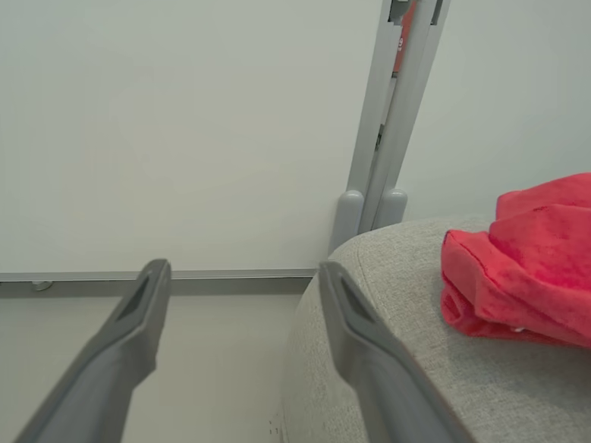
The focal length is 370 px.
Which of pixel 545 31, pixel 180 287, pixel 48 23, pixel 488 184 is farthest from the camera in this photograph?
pixel 180 287

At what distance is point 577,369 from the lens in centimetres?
20.4

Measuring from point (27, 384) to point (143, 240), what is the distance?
281 mm

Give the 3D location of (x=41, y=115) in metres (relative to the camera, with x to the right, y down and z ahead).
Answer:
(-0.310, -0.132, 0.416)

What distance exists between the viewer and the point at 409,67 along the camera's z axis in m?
0.47

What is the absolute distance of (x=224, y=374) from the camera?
0.57m

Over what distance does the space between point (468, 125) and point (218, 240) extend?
1.202 ft

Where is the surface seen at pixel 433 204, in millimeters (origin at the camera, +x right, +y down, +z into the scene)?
(195, -23, 576)

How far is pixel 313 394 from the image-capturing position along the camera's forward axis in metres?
0.28

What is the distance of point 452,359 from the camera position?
21.9 cm

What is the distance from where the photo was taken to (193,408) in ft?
1.69

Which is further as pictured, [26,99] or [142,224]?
[142,224]

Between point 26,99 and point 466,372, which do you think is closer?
point 466,372

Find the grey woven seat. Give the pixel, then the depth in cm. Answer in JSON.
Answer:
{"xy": [542, 425], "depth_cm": 18.5}

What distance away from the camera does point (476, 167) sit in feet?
1.80

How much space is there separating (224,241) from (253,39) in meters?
0.28

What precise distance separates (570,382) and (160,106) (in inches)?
17.47

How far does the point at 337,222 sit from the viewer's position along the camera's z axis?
1.908 ft
